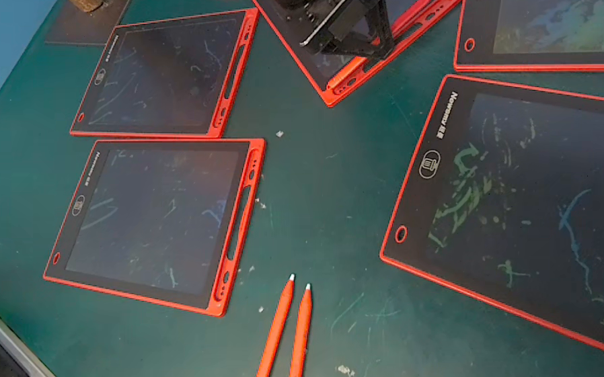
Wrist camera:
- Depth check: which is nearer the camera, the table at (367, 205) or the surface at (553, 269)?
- The surface at (553, 269)
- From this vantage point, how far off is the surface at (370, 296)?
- 0.319m
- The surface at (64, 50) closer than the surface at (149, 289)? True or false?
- False
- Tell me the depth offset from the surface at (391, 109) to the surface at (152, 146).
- 0.106m
